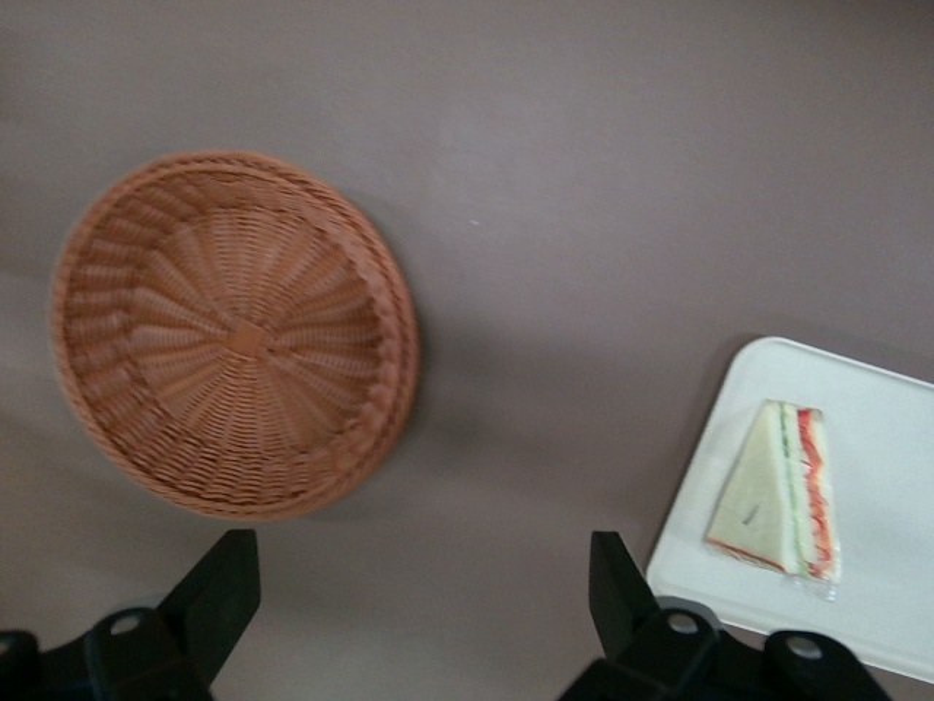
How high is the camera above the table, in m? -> 0.481 meters
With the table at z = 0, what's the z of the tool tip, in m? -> 0.332 meters
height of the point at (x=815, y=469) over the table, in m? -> 0.052 meters
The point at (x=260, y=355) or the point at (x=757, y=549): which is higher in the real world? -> the point at (x=757, y=549)
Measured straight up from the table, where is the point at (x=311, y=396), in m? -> 0.015 meters
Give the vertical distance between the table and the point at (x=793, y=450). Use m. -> 0.040 meters
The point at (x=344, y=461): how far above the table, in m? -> 0.039 meters
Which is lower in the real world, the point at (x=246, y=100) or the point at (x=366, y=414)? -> the point at (x=246, y=100)
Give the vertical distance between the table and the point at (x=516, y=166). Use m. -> 0.000 meters
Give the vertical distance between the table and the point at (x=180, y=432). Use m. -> 0.017 meters
